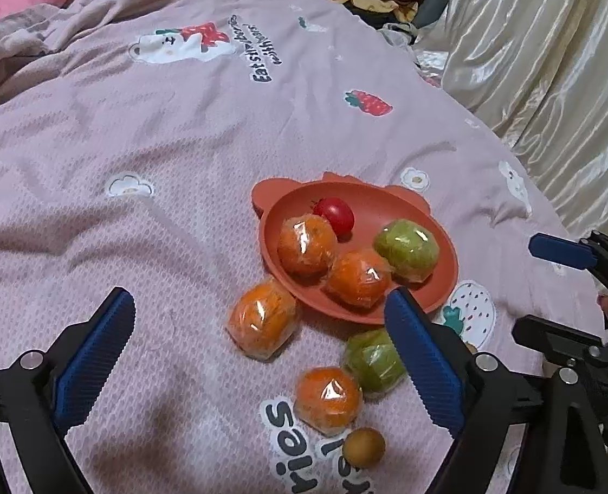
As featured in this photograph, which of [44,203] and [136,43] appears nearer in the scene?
[44,203]

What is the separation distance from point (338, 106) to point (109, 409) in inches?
14.63

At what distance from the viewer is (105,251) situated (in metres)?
0.18

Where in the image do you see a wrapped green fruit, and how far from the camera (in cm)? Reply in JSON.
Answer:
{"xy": [372, 360], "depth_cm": 18.1}

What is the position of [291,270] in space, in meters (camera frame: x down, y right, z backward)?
(0.016, -0.008, -0.220)

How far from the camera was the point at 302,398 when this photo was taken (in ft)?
0.56

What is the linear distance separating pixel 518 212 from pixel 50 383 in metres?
0.49

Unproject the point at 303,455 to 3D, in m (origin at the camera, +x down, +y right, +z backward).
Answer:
(0.120, 0.004, -0.164)

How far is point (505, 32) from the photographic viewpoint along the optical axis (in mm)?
1036

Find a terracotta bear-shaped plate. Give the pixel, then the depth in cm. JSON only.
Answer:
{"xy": [442, 287], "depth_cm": 23.4}

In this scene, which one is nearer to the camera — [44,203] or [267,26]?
[44,203]

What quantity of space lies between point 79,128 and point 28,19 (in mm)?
268

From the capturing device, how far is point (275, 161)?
0.28 metres

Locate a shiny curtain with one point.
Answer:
(556, 21)

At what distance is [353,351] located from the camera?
18.9 centimetres

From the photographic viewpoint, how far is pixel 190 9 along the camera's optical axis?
0.45m

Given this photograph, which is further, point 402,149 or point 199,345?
point 402,149

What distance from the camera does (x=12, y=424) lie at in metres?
0.04

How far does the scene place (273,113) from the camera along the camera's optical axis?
320 millimetres

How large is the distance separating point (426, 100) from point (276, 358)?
0.47 m
